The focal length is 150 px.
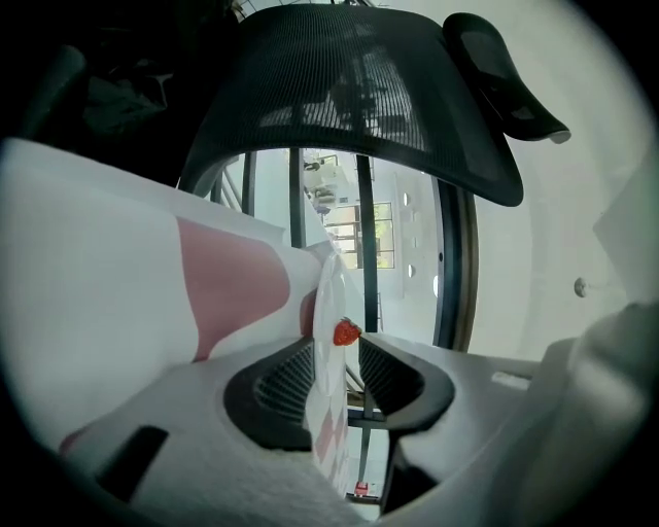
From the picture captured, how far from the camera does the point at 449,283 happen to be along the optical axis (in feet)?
0.97

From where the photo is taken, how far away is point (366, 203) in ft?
1.15

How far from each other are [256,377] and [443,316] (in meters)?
0.39

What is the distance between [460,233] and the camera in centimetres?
27.5

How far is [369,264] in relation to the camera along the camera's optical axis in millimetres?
361

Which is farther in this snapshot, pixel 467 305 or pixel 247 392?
pixel 467 305

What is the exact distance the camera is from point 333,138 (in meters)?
0.14

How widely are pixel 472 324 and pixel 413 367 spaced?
0.38 metres

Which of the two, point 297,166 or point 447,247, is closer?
point 447,247

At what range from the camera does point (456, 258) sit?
0.28m

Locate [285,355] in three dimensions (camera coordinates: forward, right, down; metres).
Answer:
(0.080, -0.027, 0.054)

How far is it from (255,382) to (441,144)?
262 millimetres

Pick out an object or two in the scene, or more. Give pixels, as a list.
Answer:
- strawberry (347,332)

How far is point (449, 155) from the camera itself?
13.7cm

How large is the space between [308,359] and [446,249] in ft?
1.15

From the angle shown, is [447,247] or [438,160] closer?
[438,160]

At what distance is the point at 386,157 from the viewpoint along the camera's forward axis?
147 millimetres

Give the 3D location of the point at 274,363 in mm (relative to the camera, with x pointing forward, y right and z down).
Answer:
(70, -30, 53)
